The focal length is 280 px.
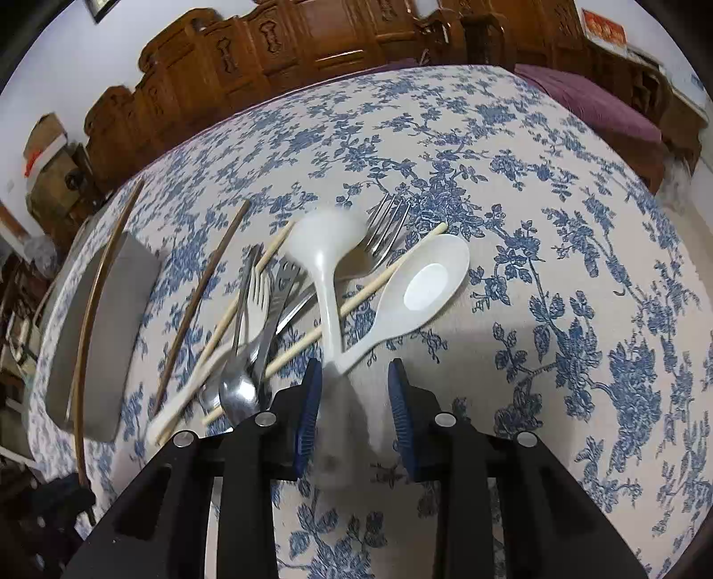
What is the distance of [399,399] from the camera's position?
0.094 m

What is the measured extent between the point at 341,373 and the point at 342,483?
57 mm

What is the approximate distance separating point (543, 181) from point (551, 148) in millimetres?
71

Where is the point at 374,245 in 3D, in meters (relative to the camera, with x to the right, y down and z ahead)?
(0.012, -0.035, 0.171)

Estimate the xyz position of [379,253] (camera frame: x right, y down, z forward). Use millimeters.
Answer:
(15, -29, 167)

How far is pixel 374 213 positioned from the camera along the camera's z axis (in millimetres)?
188

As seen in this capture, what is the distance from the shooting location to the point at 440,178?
19.2 centimetres

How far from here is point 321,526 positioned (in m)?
0.098

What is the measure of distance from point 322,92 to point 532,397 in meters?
0.539

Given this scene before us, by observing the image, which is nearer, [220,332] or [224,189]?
[220,332]

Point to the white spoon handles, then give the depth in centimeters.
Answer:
[343,356], 13.8 centimeters

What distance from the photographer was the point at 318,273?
14.5 cm

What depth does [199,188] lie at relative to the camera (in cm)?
30.9

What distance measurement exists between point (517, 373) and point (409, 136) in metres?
0.237

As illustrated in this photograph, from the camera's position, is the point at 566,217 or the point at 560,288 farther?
the point at 566,217

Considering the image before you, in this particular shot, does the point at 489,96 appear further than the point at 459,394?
Yes

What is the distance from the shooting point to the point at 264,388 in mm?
143

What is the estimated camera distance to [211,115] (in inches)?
37.65
